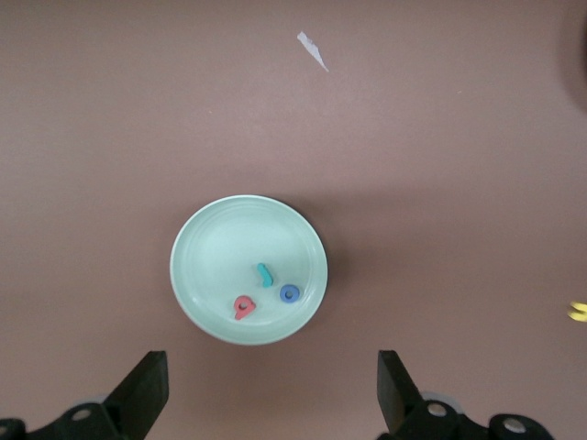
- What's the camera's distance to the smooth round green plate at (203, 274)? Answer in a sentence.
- In camera coordinates, the smooth round green plate at (203, 274) has a depth of 468 millimetres.
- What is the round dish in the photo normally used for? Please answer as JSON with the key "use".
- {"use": "holding or serving food"}
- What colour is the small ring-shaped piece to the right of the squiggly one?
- The small ring-shaped piece is blue.
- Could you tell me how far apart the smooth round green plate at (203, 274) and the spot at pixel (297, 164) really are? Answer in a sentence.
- A straight line from the smooth round green plate at (203, 274) to the spot at pixel (297, 164) would be 189 millimetres long.
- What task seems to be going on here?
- Possibly putting small pieces on a plate
